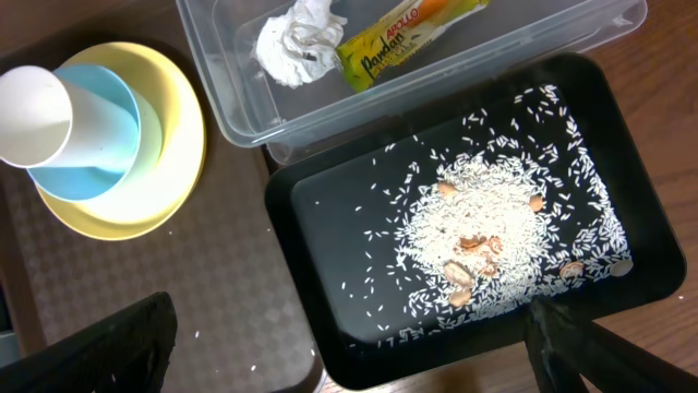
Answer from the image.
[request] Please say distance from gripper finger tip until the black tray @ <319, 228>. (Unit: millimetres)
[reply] 225mm
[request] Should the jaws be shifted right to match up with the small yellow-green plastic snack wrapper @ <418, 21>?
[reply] yes
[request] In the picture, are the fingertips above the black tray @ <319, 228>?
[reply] no
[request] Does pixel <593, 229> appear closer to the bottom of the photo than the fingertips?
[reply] no
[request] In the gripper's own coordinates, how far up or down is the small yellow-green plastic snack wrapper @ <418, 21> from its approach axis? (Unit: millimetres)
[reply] up 81mm
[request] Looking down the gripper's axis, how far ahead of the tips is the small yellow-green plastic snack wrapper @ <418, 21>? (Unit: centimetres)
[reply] 25.1cm
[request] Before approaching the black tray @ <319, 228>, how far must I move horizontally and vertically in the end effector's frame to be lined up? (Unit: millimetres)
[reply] left 25mm, down 89mm
